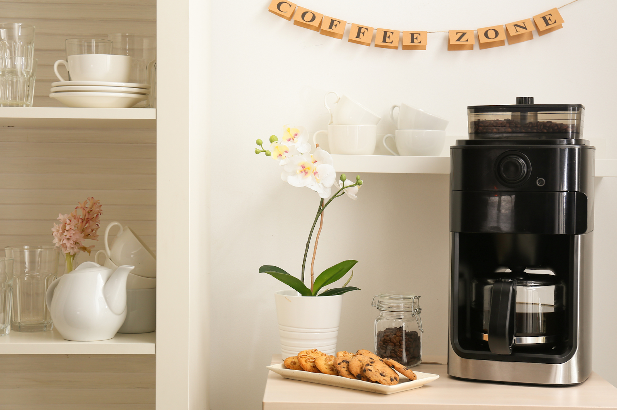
If I'm looking through this camera, how far away is the black coffee maker at x=522, y=245? (Unit: mm)
1264 mm
I need the length of the stacked white plate at x=100, y=94. (Unit: mm)
147 mm
Pick the larger object: the black coffee maker at x=522, y=245 or the white rectangular serving tray at x=354, y=383.
the black coffee maker
Determine whether the black coffee maker at x=522, y=245 is narrower than 400 mm. (yes/no)
yes
Straight-line distance, the black coffee maker at x=522, y=245 to the white rectangular serving tray at x=354, y=383? (Unit: mm)
346 mm
Can you estimate how long the white saucer at x=100, y=84 is? (Unit: mm)
144 mm
